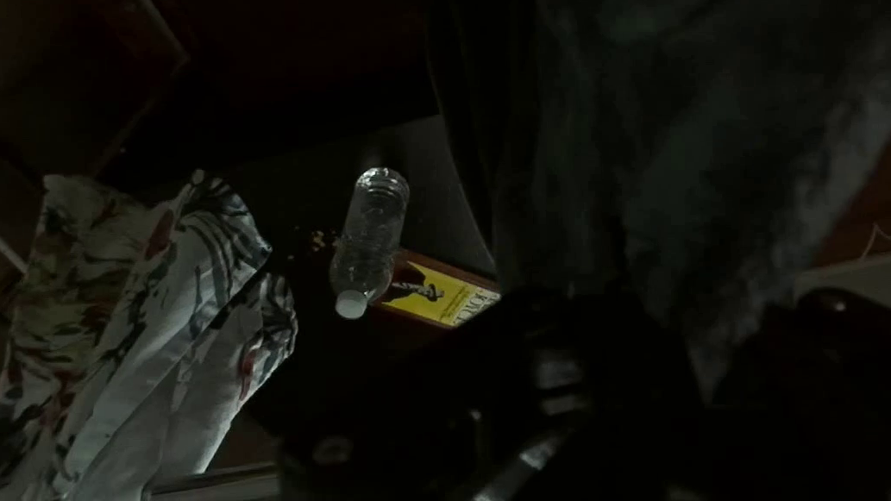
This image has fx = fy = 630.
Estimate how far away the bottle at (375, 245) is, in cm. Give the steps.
Physical size ~ 6.3 cm
Edges: (341, 235), (395, 251)
Apparent size = sqrt((395 - 341)**2 + (251 - 235)**2) = 56 px
Distance from the camera = focal length * physical size / apparent size = 630 * 6.3 / 56 = 70.9 cm
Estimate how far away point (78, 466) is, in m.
0.419
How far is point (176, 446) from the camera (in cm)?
44.0
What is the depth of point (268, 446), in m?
1.139
